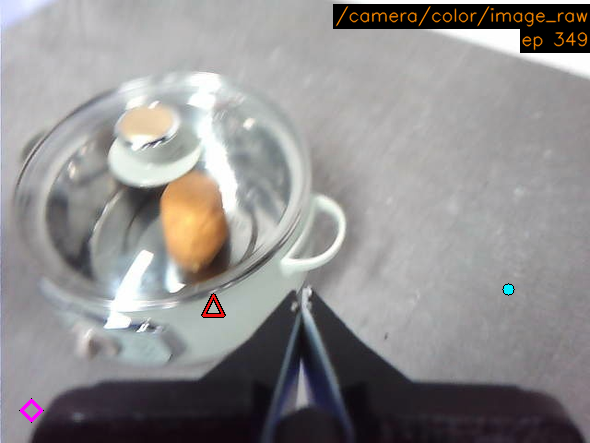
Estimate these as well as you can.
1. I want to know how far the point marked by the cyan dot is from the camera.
about 43.6 cm
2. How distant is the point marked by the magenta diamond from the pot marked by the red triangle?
about 21.8 cm
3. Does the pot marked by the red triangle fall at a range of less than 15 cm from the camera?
no
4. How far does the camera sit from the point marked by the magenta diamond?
about 37.0 cm
